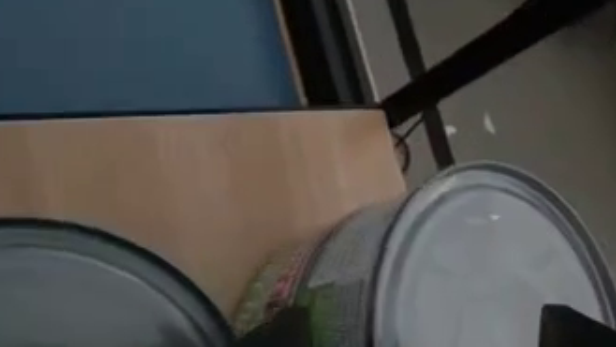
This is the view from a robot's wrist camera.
**Using depth, how far is the green-labelled tin located at (485, 338) from the spot at (36, 199)?**
105 mm

**Depth check: which is nearer the camera, the green-labelled tin located at (485, 338) or the spot at (431, 19)?**
the green-labelled tin located at (485, 338)

**How far does the camera sit from the spot at (334, 344)?**
115 mm

**Which would the camera see as farther away: the spot at (190, 59) or the spot at (461, 342)?**
the spot at (190, 59)

**Need depth of the spot at (257, 297) from the camera.**
151 mm

**Between the spot at (257, 297) and the spot at (431, 19), how far is it?**
1676 mm

**Report the point-to-point distance between the spot at (461, 342) and the spot at (120, 231).**
86 mm

**What distance separates the spot at (36, 199) from the camera?**
145 mm

